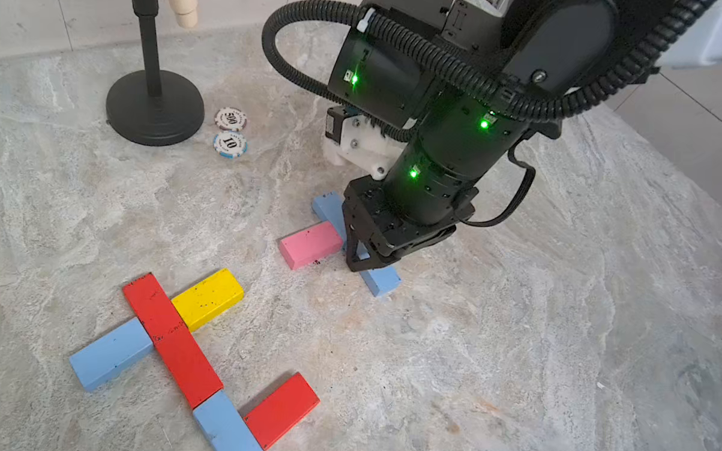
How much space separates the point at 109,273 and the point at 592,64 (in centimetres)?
37.6

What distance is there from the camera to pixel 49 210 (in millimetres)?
345

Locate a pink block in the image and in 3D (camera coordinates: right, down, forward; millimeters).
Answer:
[308,245], at (-56, 20, 404)

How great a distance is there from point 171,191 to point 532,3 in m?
0.338

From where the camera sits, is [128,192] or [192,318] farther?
[128,192]

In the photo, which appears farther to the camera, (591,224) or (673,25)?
(591,224)

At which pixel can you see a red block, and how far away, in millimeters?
(281, 409), 308 millimeters

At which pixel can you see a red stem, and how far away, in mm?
(170, 340), 305 mm

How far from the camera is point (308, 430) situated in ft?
1.047

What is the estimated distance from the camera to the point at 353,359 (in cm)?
36.9

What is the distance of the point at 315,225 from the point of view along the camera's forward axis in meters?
0.421

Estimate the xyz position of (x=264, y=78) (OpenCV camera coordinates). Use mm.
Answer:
(-138, -188, 552)

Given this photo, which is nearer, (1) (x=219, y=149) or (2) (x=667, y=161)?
(1) (x=219, y=149)

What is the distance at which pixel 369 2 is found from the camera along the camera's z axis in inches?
10.51

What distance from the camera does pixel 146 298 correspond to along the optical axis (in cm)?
31.6

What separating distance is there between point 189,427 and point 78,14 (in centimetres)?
51.1

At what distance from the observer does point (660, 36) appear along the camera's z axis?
228 mm

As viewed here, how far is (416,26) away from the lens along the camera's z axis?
0.874 ft

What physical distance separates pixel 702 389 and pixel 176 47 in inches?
28.12

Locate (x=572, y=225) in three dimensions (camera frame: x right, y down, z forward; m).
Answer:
(0.254, 0.004, 0.580)
